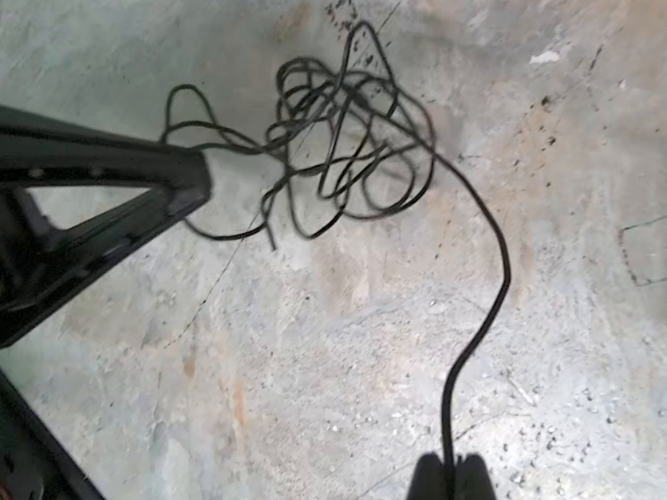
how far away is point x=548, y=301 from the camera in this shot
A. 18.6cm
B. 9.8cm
A.
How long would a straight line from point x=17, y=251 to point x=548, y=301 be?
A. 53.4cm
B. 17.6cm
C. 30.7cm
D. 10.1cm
B.
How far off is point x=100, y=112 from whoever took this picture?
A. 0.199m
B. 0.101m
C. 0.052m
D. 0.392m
D.
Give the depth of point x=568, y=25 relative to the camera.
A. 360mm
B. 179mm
B.
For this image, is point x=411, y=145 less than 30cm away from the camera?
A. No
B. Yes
B.
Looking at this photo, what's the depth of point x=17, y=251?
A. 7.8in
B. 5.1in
A.
